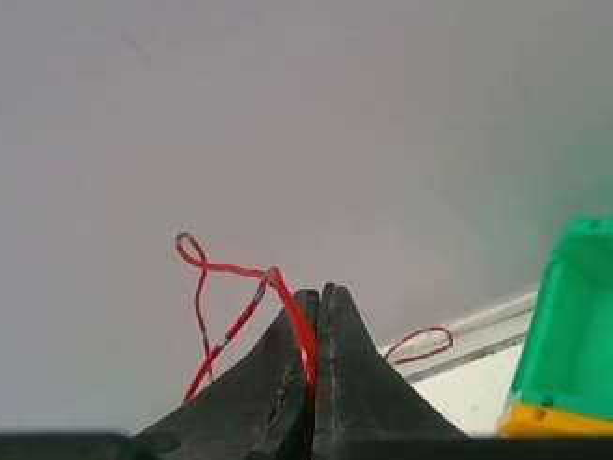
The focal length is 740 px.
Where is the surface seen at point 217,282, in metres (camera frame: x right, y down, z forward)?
(-0.066, 0.039, 0.557)

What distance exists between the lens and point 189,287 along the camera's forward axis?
0.563 m

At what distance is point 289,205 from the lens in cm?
48.7

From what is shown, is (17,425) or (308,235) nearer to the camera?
(308,235)

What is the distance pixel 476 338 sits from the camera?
553mm

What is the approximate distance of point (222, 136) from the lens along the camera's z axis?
1.448 feet

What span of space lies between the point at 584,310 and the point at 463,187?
11.9 centimetres

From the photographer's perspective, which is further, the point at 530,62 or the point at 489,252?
the point at 489,252

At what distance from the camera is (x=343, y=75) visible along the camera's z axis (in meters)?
0.400

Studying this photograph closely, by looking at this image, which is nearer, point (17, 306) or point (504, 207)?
point (504, 207)

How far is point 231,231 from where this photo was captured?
0.510 meters

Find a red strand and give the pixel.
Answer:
[215, 293]

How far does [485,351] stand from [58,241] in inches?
12.48

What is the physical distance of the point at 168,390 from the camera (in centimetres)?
69.4

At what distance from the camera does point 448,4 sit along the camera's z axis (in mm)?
362

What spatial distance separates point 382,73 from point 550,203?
6.09 inches

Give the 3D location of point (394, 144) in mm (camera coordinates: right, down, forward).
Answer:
(53, -51, 438)

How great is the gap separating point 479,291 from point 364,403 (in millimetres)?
479
